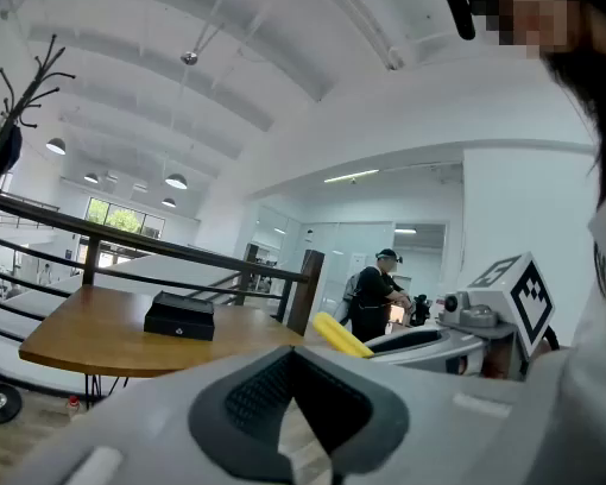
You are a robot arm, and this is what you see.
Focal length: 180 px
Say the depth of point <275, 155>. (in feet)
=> Approximately 9.3 ft
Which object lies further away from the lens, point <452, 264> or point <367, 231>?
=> Point <367, 231>
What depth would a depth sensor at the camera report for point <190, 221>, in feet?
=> Approximately 18.8 ft
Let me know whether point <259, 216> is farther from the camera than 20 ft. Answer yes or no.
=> No
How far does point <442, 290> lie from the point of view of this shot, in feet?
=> Approximately 7.6 ft
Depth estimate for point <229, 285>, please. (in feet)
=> Approximately 8.5 ft
